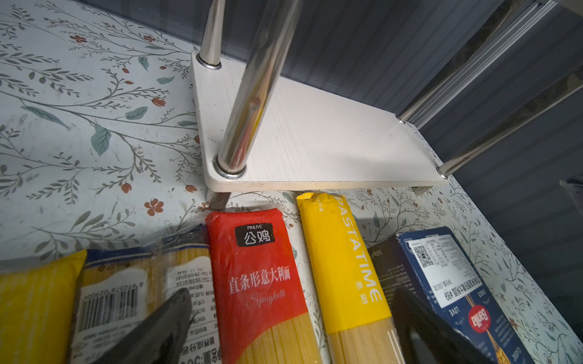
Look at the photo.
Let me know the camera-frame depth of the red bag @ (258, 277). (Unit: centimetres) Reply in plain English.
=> Seen from the camera, the red bag @ (258, 277) lies at a depth of 18.1 centimetres.
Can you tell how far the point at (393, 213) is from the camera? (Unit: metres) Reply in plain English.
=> The camera is separated from the point at (393, 213) by 0.392 metres.
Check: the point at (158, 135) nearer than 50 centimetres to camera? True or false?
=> true
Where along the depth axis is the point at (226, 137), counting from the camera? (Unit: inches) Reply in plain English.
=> From the viewpoint of this photo, the point at (226, 137) is 6.4 inches away.
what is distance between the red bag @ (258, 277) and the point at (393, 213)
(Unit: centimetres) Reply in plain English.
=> The point at (393, 213) lies at a distance from the red bag @ (258, 277) of about 30.9 centimetres.
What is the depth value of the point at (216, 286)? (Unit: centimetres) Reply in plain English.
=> The distance from the camera to the point at (216, 286) is 17.3 centimetres.
